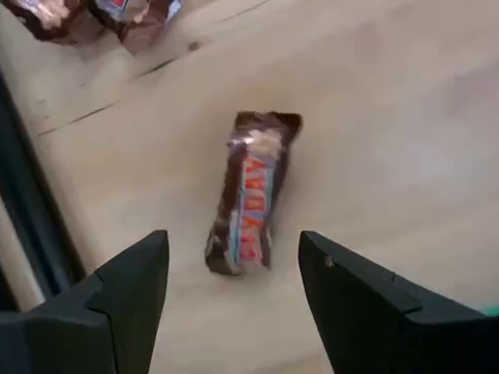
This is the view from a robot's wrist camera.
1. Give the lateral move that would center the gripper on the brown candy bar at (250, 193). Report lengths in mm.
right: 11 mm
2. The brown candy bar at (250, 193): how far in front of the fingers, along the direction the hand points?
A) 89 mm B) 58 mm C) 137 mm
B)
